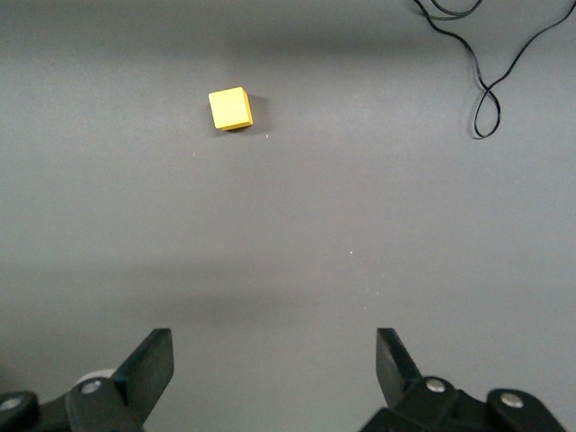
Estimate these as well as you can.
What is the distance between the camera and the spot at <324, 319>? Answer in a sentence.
The camera sees the spot at <324, 319> at a depth of 23.6 inches.
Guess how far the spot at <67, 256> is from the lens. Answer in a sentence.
Relative to the camera, the spot at <67, 256> sits at a depth of 23.3 inches.
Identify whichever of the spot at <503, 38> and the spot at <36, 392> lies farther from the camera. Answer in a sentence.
For the spot at <503, 38> versus the spot at <36, 392>, the deeper object is the spot at <36, 392>.
